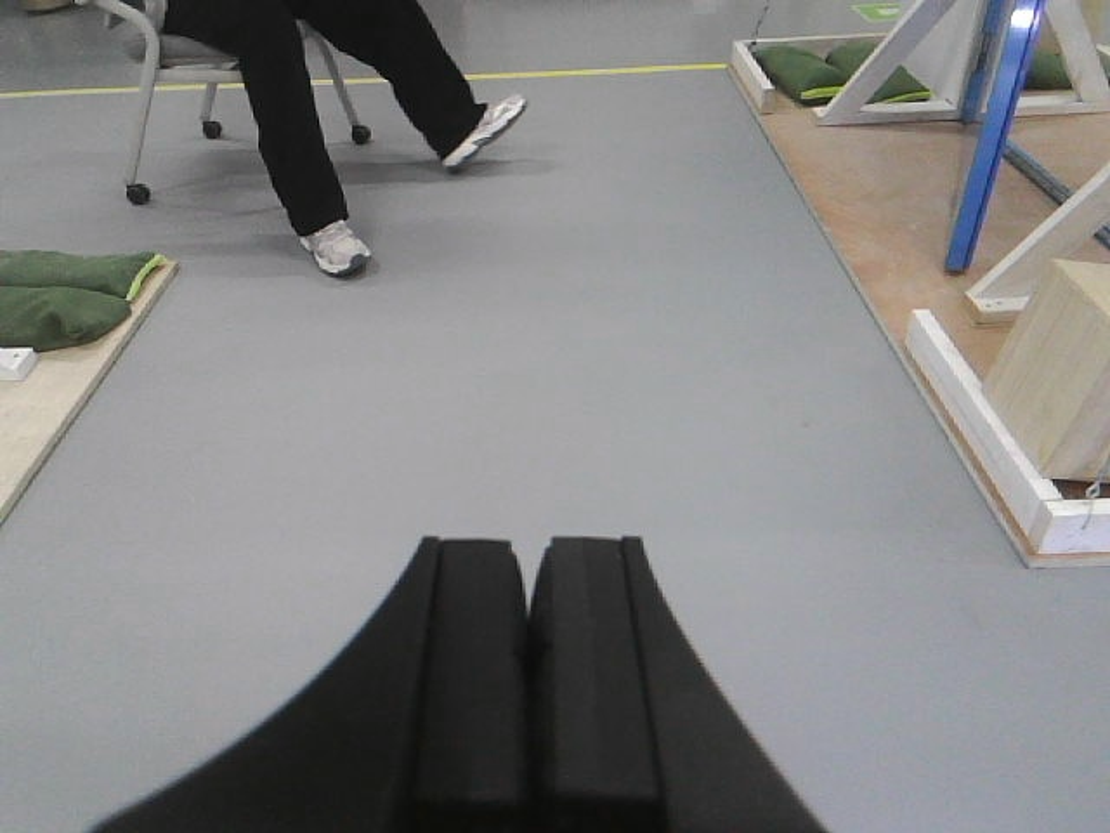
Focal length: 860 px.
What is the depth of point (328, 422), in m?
1.568
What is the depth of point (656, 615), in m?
0.142
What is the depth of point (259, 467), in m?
1.483
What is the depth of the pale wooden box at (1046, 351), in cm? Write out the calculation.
True size ~ 28.6 cm
Edge pixels: (1046, 276), (1046, 476)
Apparent size = 476 - 276 = 200 px
Distance = focal length * true size / apparent size = 860 * 28.6 / 200 = 123.0 cm
